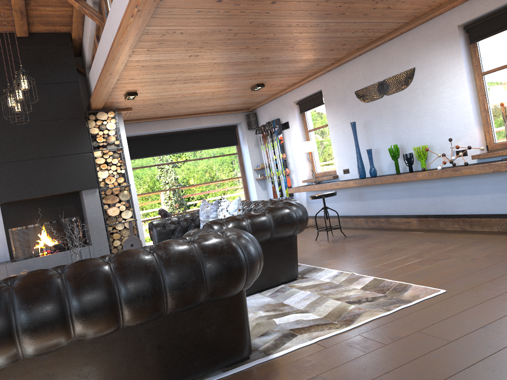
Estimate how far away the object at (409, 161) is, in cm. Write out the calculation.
Edge pixels: (407, 153), (411, 172)
Actual span ≈ 26.5 cm
Apparent span = √((411 - 407)² + (172 - 153)²) = 19 px
Focal length ≈ 440 px
Depth = focal length · actual span / apparent span = 440 · 26.5 / 19 = 613.7 cm
